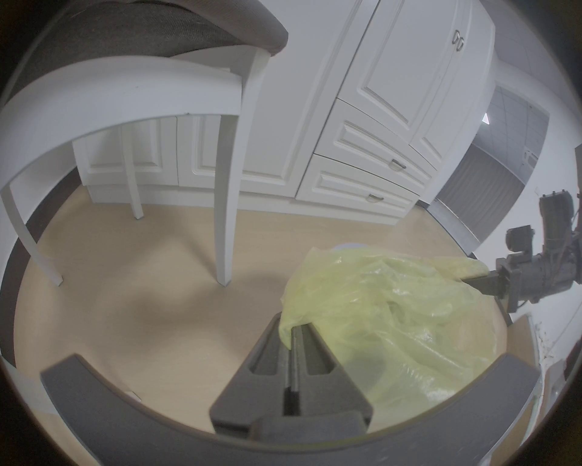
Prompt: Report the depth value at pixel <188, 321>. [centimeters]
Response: About 26 centimeters

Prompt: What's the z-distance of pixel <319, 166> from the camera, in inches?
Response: About 20 inches

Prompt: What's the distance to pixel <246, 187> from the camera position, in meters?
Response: About 0.49 meters

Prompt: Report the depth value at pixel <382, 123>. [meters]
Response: About 0.42 meters

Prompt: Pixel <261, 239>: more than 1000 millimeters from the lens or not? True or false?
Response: False

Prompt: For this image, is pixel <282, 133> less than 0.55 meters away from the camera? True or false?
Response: True

